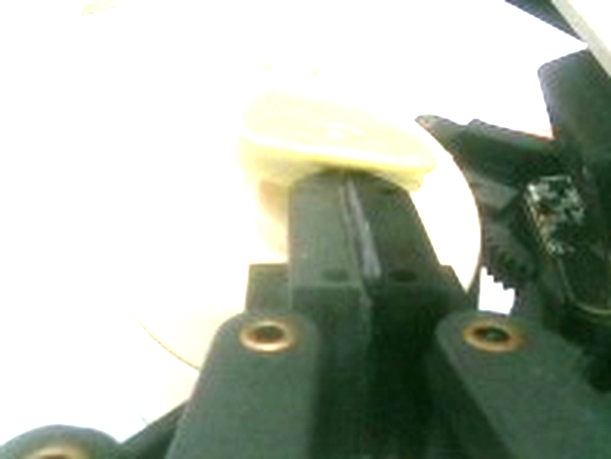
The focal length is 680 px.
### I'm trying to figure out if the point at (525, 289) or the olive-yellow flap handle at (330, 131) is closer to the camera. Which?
The olive-yellow flap handle at (330, 131).

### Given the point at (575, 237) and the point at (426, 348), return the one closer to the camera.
The point at (426, 348).

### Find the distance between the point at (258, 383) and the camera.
2.5 in.

